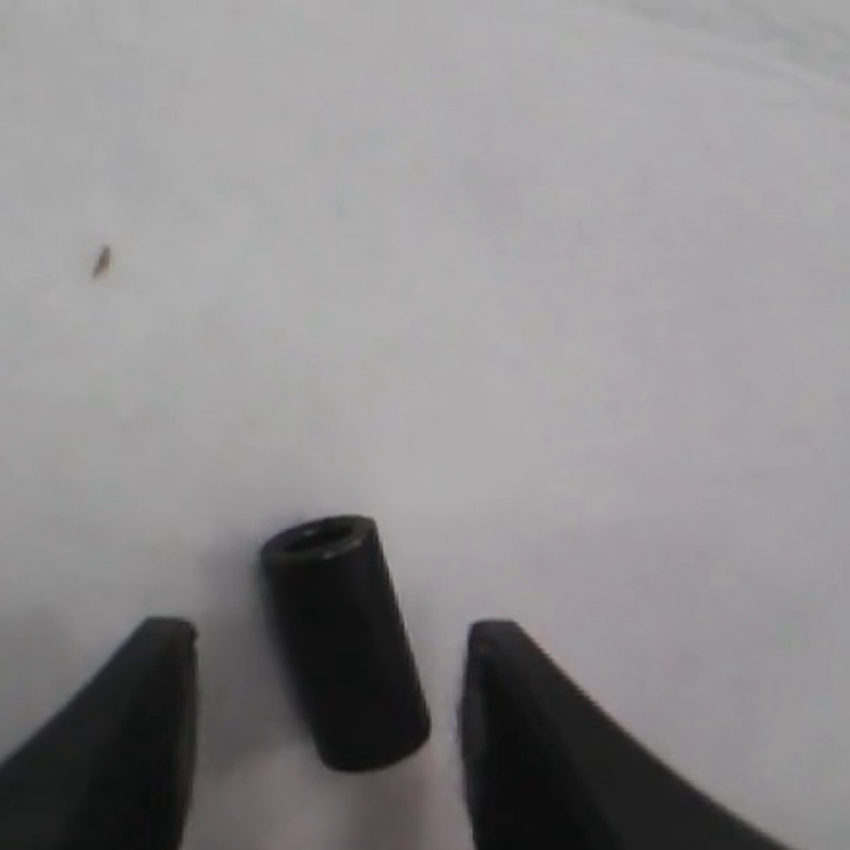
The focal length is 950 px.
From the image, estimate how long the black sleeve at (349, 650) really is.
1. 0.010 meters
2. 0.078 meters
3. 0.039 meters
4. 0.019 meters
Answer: 3.
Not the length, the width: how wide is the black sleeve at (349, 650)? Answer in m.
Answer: 0.020 meters
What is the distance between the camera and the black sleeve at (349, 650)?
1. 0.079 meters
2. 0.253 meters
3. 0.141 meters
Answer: 3.
